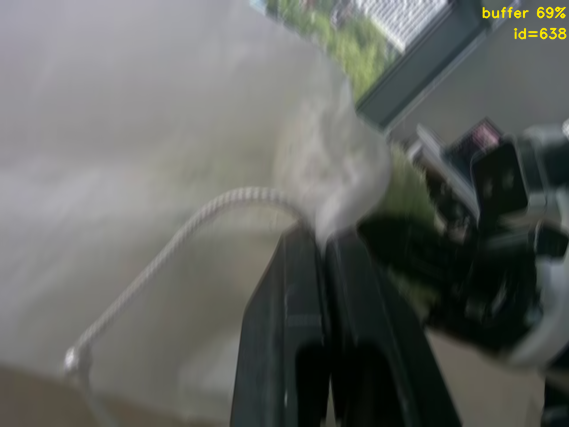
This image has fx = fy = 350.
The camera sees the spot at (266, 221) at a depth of 11 cm.
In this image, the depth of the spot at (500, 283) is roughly 14 cm.
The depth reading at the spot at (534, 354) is 14 cm.
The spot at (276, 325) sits 6 cm from the camera.
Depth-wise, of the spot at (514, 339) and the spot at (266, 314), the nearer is the spot at (266, 314).
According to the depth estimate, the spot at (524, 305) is 14 cm from the camera.
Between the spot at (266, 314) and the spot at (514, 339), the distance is 13 cm.
